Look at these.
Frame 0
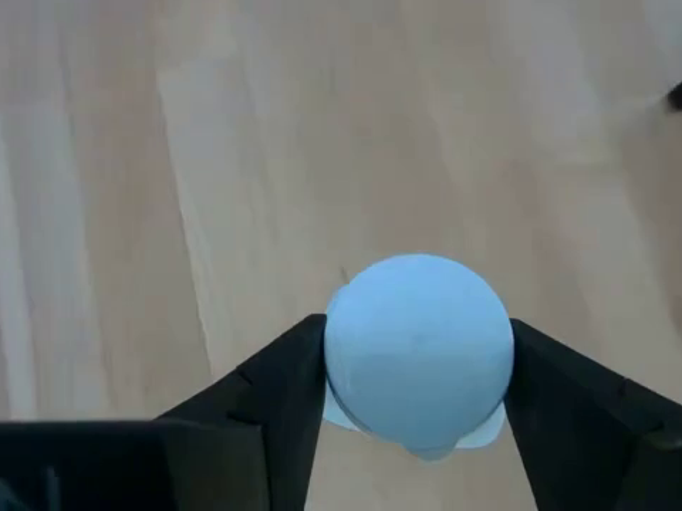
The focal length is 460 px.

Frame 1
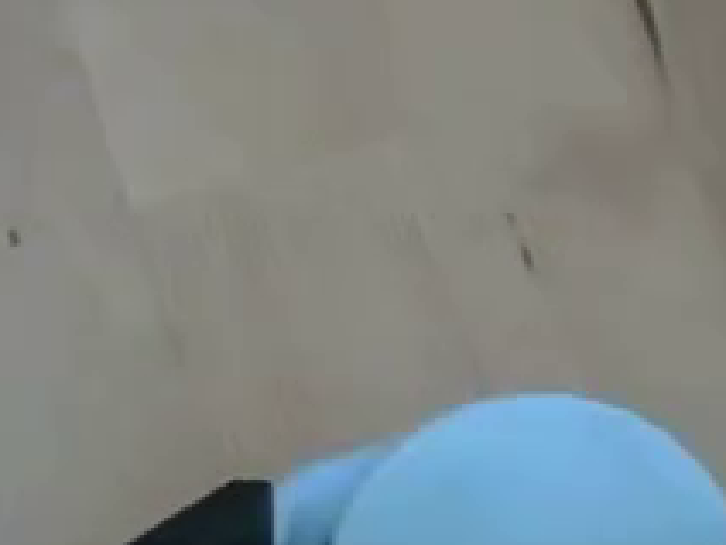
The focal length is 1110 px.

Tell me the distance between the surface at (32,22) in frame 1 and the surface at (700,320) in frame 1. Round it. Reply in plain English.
The surface at (700,320) in frame 1 lies at a distance from the surface at (32,22) in frame 1 of about 5in.

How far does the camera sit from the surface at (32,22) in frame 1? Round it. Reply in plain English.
The surface at (32,22) in frame 1 is at a depth of 8in.

